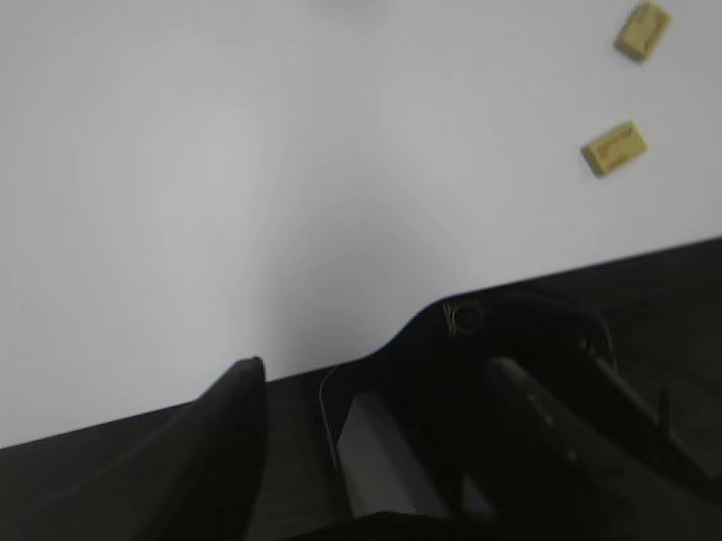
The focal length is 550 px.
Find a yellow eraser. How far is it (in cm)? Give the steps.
Position in the image: (617, 147)
Opposite edges: (588, 164), (640, 134)
Span in the image = sqrt((640 - 588)^2 + (164 - 134)^2) = 60 px
Real span ≈ 3.4 cm
Depth = focal length * real span / span in the image = 550 * 3.4 / 60 = 31.2 cm
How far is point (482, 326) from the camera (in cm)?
32.4
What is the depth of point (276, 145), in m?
0.312
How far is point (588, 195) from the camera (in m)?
0.336
